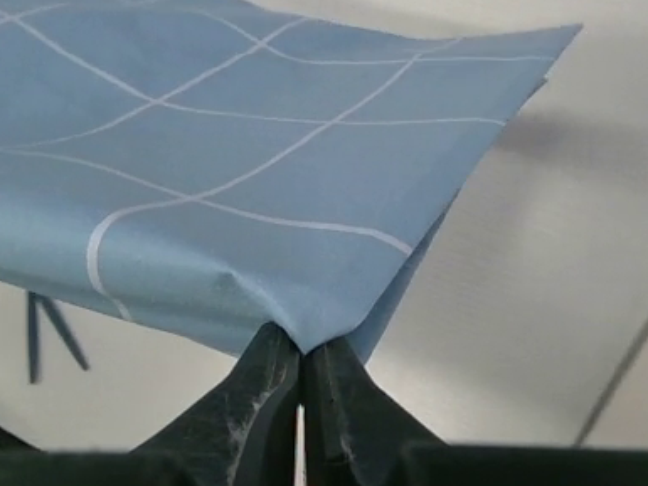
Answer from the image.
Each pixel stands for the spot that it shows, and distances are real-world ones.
- d(the spot at 278,438, the spot at 46,184): 114 mm
- the spot at 46,184 range from camera: 169 mm
- Euclidean distance the spot at 418,337 to the spot at 325,370: 395 mm
- depth excess of the spot at 640,115 over the spot at 162,290: 311 mm
- lens-to-spot at 325,370 distance: 109 mm
- the spot at 278,438 or the spot at 613,95 nearer camera: The spot at 278,438
- the spot at 418,337 depth from viewpoint: 494 mm
